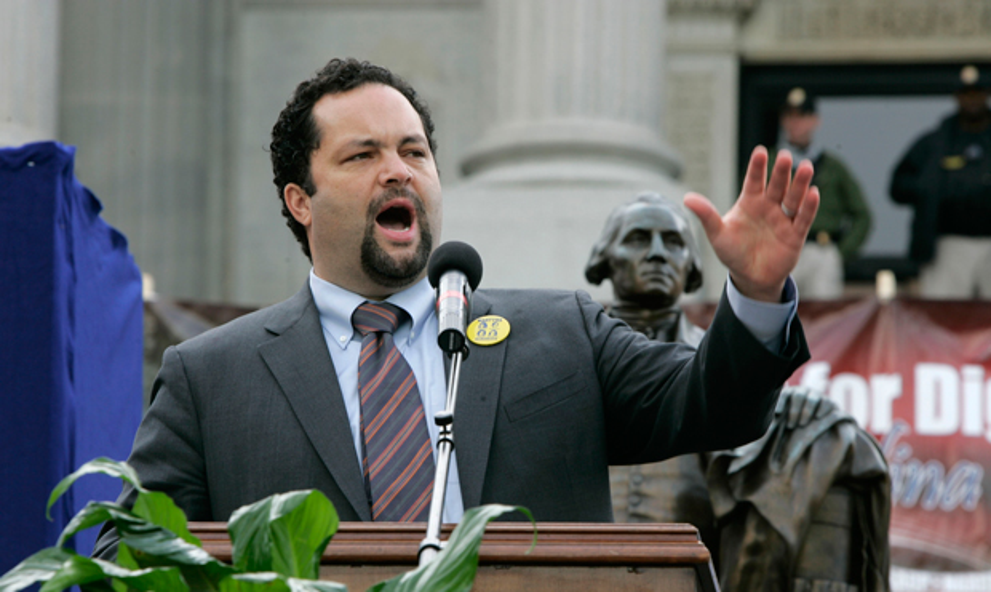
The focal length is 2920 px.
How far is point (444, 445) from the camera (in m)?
4.33
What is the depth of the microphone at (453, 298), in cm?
525.8
